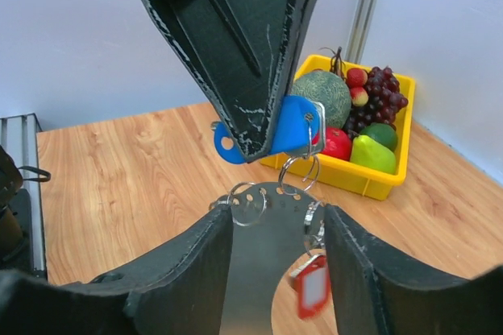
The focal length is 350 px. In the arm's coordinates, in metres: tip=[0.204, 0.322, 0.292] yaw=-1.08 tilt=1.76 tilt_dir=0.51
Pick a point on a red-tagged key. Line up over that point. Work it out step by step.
Red-tagged key: at (311, 287)
Going straight down, the gripper lands at: (261, 265)
Gap right in the picture ≈ 0.026 m
Gap up in the picture ≈ -0.007 m
Picture right, in the arm's axes = (cos(yaw), sin(yaw)) = (cos(-1.08), sin(-1.08)) = (0.471, -0.882)
Picture up, in the arm's axes = (-sin(yaw), cos(yaw)) = (0.882, 0.471)
Move = gap right × picture right + gap up × picture up = 0.026 × (0.471, -0.882) + (-0.007) × (0.882, 0.471) = (0.006, -0.026) m
Target = tip + move = (0.204, 0.322) + (0.006, -0.026) = (0.210, 0.296) m
Distance to move = √(0.006² + (-0.026)²) = 0.027 m
Lined up before the move (within 0.02 m)? 0.027 ≥ 0.02, so no
